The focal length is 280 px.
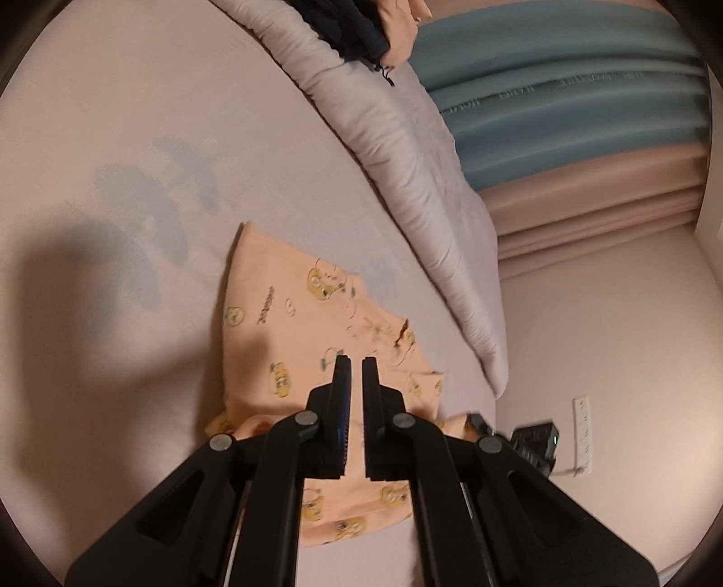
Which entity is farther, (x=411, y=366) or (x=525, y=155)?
(x=525, y=155)

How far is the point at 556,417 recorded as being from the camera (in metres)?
1.03

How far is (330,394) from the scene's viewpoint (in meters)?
0.10

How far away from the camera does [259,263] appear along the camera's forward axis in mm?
185

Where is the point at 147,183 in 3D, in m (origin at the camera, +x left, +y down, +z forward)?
(0.130, -0.069, 0.122)

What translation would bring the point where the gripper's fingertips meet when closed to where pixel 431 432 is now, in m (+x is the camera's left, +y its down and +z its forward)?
(-0.021, 0.006, -0.057)

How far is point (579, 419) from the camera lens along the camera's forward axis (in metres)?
0.95

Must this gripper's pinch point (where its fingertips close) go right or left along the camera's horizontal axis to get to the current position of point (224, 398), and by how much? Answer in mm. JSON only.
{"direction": "left", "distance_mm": 77}

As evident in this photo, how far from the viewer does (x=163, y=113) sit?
0.419 feet

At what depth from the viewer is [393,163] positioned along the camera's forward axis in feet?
1.18

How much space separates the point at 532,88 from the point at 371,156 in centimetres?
92.8

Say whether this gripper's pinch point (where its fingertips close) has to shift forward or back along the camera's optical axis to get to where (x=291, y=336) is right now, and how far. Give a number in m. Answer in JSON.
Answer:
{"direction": "forward", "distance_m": 0.066}

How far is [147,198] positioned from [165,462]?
14.9 cm

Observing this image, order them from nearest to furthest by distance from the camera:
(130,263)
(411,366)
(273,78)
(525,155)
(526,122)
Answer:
(130,263), (273,78), (411,366), (526,122), (525,155)

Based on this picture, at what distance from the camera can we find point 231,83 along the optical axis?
18.4 cm

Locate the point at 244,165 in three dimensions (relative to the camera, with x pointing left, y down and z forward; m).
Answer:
(0.096, -0.107, 0.196)

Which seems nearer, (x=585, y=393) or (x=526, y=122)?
(x=526, y=122)

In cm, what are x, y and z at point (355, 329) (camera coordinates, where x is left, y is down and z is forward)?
(0.6, 3.4, 28.2)

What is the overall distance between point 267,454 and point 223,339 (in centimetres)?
10.0

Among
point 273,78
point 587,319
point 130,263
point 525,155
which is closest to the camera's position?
point 130,263

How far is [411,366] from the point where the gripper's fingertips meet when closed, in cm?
25.4

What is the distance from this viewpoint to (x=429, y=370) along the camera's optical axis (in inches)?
16.55

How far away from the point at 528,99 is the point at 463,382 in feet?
3.41

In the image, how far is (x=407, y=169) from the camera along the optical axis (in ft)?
1.23

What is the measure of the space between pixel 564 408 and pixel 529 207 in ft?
3.33

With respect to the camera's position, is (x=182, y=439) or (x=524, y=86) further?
(x=524, y=86)

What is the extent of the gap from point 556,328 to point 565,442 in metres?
0.60
